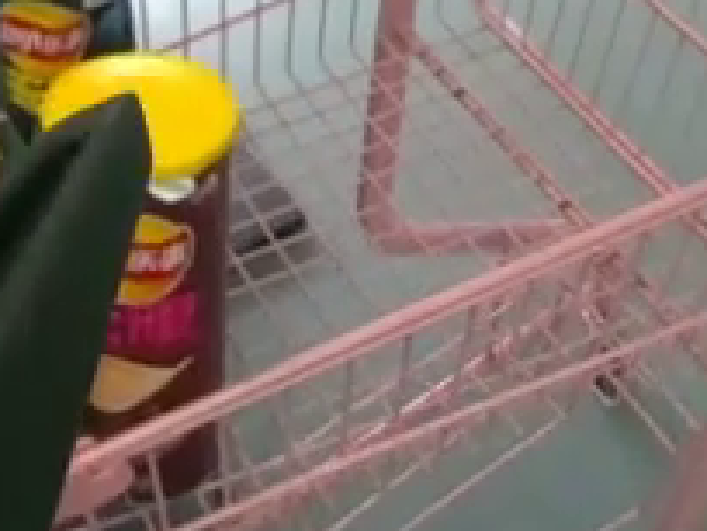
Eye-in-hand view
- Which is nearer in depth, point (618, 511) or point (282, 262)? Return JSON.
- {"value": "point (618, 511)"}
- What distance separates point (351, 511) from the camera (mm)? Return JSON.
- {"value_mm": 1147}
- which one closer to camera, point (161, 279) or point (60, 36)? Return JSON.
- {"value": "point (161, 279)"}
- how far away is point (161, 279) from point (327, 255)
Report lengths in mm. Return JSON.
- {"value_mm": 938}
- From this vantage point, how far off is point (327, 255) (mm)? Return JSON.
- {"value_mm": 1372}
